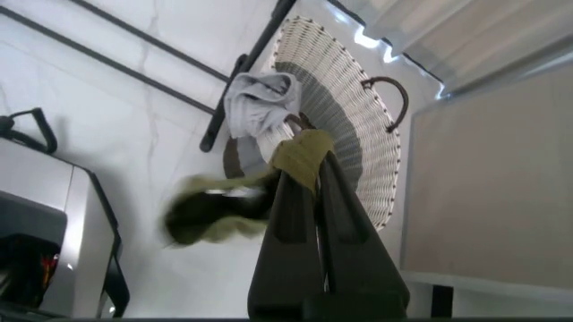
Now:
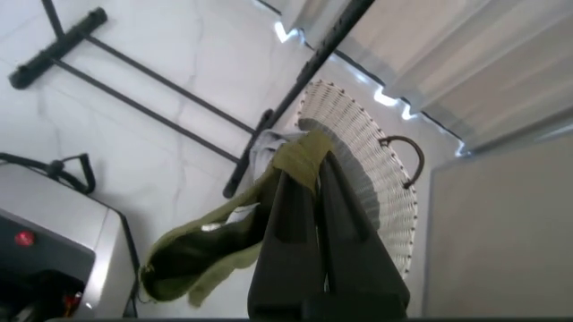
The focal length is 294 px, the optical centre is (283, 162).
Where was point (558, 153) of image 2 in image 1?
[536, 91]
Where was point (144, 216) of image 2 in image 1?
[116, 173]
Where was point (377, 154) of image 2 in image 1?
[359, 97]
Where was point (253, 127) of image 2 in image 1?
[228, 75]
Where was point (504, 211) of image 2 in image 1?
[481, 151]
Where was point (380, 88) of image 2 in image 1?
[360, 28]
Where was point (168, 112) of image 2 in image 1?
[131, 60]
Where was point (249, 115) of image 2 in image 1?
[222, 62]
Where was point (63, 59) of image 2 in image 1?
out of view
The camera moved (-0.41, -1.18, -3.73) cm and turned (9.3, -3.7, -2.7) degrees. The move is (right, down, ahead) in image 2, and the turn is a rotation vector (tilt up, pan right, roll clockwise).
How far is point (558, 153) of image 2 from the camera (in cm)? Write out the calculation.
In image 1: (536, 91)
Lens distortion: small
With the camera's turn undone = (536, 91) rotated by (-9.3, 3.7, 2.7) degrees = (567, 150)
Disparity in x = 567 - 558 = 9 px, too small to triangulate
Estimated depth ≈ 104.6 cm
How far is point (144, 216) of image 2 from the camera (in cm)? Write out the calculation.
In image 1: (116, 173)
Lens distortion: small
With the camera's turn undone = (116, 173) rotated by (-9.3, 3.7, 2.7) degrees = (136, 213)
Disparity in x = 136 - 144 = -8 px, too small to triangulate
Estimated depth ≈ 90.4 cm
